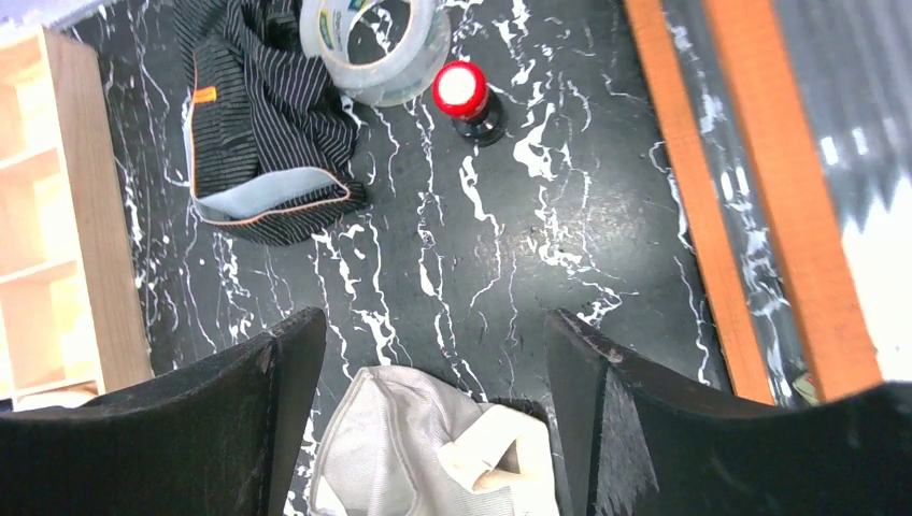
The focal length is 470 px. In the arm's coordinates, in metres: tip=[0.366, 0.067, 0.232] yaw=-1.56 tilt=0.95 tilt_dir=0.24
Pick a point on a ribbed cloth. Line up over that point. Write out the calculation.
Ribbed cloth: pixel (273, 126)
Where the gripper would land: (529, 295)
Error right in the image: about -0.210 m
Error up in the image: about 0.143 m
Image right, in the arm's axes = (cos(yaw), sin(yaw)) = (cos(-1.56), sin(-1.56)) = (0.011, -1.000)
Image up, in the arm's axes = (-sin(yaw), cos(yaw)) = (1.000, 0.011)
Move = error right * image right + error up * image up = -0.210 * (0.011, -1.000) + 0.143 * (1.000, 0.011) = (0.141, 0.212) m
Goal = tip + move = (0.366, 0.067) + (0.141, 0.212) = (0.507, 0.279) m
Length of the move = sqrt(0.141^2 + 0.212^2) = 0.255 m
Lined up already (within 0.02 m)? 0.255 >= 0.02, so no
